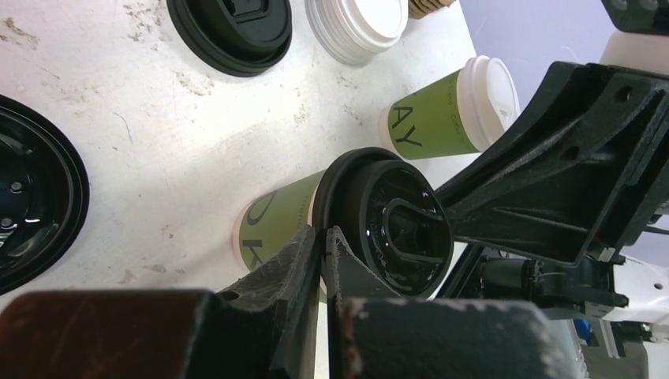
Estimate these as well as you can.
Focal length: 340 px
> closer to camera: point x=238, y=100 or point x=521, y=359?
Point x=521, y=359
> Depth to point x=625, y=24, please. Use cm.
17.9cm
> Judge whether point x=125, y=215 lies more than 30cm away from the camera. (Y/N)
N
